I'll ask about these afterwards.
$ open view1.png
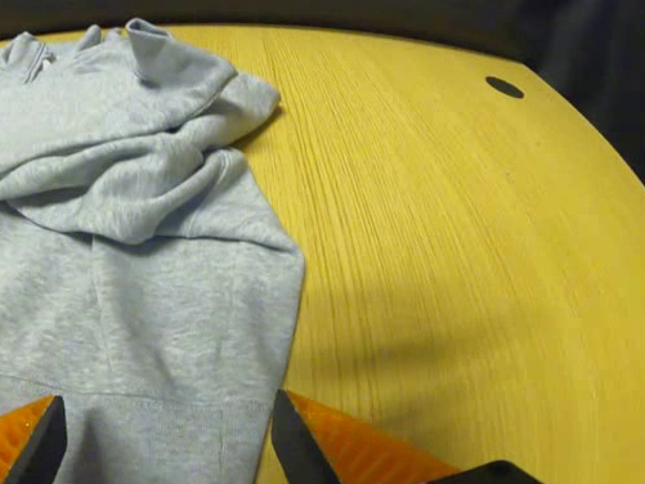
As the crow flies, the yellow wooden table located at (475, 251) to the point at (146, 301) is 21cm.
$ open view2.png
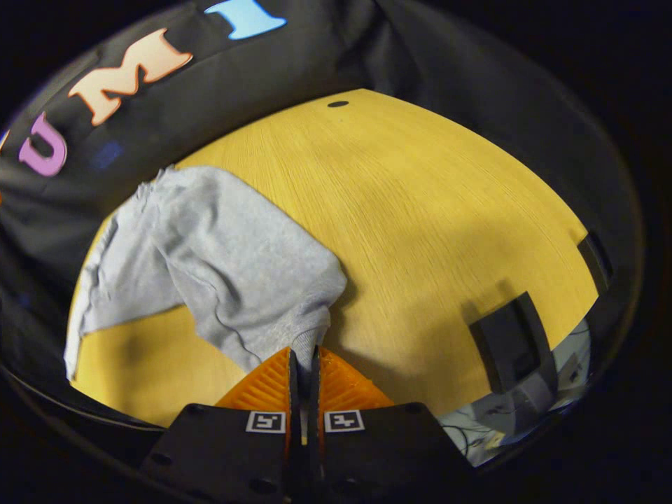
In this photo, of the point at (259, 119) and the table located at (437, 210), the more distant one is the point at (259, 119).
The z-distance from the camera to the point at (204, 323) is 18cm.
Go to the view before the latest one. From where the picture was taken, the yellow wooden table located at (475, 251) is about 27cm away.
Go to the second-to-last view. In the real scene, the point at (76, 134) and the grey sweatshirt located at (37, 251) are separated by 9cm, point to point.
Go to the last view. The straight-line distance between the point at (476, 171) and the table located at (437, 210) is 11cm.
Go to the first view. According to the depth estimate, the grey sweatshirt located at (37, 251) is 19cm from the camera.
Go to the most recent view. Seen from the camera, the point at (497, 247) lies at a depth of 18cm.
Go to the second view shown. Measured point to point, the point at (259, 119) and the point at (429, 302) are 71cm apart.
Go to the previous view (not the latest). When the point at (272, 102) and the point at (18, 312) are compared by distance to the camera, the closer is the point at (18, 312).
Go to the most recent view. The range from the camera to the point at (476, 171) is 24cm.
